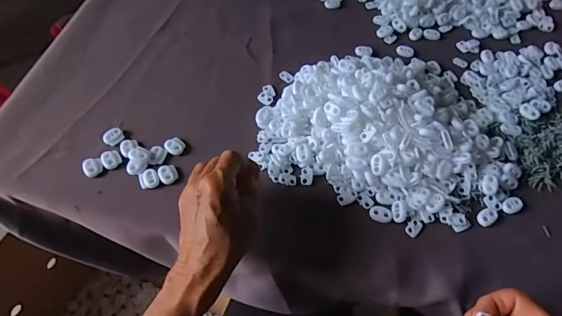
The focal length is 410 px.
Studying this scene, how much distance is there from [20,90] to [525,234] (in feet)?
1.901

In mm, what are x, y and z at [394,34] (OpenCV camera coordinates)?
(156, -169, 566)

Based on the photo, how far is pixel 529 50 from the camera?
56.1 centimetres

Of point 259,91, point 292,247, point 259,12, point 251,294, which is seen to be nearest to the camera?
point 292,247

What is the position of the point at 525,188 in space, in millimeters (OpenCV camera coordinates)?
(260, 33, 447)

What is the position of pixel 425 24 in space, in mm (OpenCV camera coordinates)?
(201, -186, 575)

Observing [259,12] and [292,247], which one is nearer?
[292,247]

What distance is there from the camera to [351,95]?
44.8 cm

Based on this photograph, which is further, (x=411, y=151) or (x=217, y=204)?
(x=411, y=151)

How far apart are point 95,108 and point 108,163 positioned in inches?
3.71

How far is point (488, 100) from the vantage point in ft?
1.655

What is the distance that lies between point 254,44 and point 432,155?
0.876ft

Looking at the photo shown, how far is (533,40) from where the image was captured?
57.2 cm

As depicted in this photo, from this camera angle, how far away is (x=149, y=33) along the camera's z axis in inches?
21.39

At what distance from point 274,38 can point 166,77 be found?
152 millimetres

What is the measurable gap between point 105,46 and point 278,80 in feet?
0.753

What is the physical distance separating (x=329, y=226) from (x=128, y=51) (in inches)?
13.47

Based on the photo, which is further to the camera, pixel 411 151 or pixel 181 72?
pixel 181 72

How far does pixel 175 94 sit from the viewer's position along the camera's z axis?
49.5 cm

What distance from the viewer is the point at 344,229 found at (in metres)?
0.414

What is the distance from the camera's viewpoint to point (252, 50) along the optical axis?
1.761ft

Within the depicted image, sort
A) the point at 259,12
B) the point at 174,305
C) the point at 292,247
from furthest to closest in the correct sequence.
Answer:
1. the point at 259,12
2. the point at 292,247
3. the point at 174,305

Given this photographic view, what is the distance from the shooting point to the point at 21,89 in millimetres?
481
